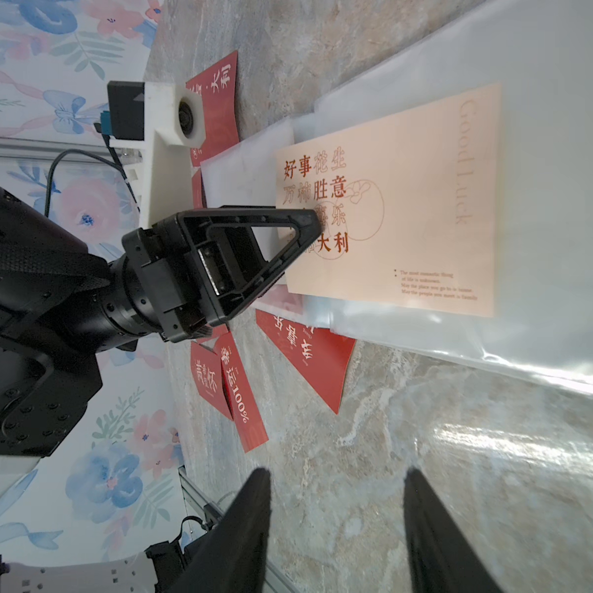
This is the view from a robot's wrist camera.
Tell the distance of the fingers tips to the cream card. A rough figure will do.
The cream card is 139 mm away.
